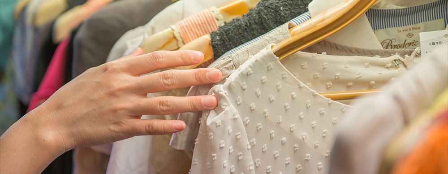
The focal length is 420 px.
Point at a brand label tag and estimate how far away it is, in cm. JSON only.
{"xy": [407, 35], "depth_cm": 39.3}
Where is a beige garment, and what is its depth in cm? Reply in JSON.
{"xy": [254, 48], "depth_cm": 34.7}
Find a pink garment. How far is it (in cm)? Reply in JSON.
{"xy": [51, 76], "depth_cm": 49.5}
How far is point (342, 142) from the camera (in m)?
0.192
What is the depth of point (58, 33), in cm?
51.2
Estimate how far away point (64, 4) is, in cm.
53.5
